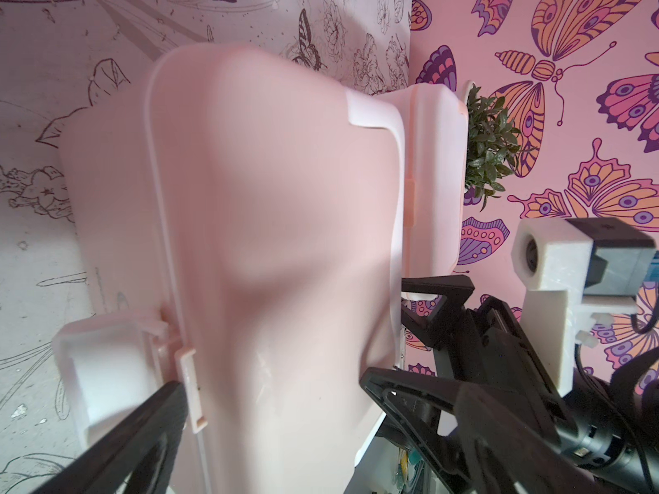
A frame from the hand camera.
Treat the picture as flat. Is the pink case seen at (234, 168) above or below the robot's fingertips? Above
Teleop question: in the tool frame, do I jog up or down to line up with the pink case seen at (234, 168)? Up
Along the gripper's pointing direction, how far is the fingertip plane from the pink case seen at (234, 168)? 1.8 cm
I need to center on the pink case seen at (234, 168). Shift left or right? Left
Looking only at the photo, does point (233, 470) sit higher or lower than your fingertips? Lower
